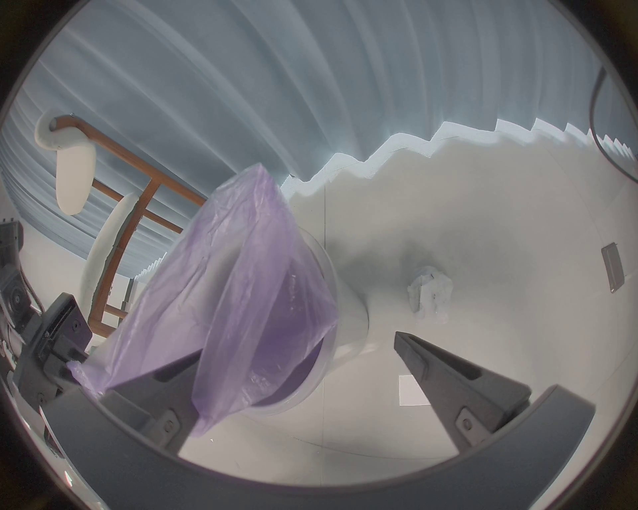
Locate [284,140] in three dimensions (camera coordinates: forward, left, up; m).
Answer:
(0.428, 0.096, 0.322)

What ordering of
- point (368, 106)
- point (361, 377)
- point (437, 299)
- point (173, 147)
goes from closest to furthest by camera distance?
point (437, 299) < point (361, 377) < point (368, 106) < point (173, 147)

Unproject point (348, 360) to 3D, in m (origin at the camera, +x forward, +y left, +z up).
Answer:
(0.312, -0.061, -0.208)

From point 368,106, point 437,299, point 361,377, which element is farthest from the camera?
point 368,106

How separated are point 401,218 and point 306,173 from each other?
336mm

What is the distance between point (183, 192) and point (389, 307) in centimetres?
58.1

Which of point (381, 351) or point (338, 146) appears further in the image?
point (338, 146)

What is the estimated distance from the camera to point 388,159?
486 millimetres

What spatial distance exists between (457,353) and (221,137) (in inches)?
30.59

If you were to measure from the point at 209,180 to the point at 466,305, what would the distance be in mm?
857

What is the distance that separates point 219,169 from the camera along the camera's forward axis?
57.3 centimetres

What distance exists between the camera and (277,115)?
37.3 centimetres

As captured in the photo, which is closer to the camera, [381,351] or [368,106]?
[381,351]

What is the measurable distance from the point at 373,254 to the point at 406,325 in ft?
0.56

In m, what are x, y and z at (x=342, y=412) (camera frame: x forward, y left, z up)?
(0.273, -0.049, -0.317)

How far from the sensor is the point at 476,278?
260 mm

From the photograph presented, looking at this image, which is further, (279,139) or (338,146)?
(338,146)

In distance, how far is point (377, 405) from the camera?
0.25 m

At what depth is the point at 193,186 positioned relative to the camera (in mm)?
543

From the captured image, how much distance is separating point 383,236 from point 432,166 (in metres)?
0.26

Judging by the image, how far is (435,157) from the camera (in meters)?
0.41

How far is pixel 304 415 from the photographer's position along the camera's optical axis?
0.992ft

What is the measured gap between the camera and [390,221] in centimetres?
39.9
